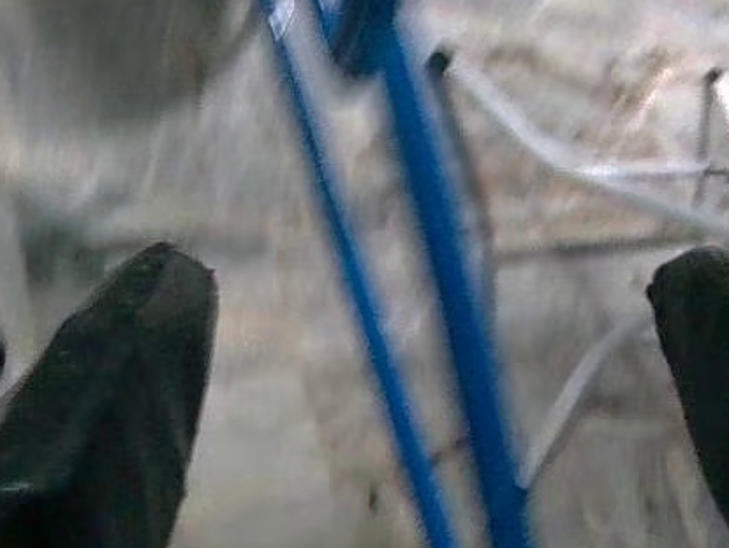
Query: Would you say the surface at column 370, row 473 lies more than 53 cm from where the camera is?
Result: Yep
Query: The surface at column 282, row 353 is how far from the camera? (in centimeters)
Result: Approx. 82.7 cm
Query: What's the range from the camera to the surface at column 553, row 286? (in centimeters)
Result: Approx. 99.2 cm
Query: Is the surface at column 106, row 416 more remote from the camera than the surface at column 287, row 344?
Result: Nope
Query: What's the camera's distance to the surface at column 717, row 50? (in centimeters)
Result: Approx. 117.5 cm
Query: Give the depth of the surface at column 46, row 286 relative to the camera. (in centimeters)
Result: Approx. 72.8 cm
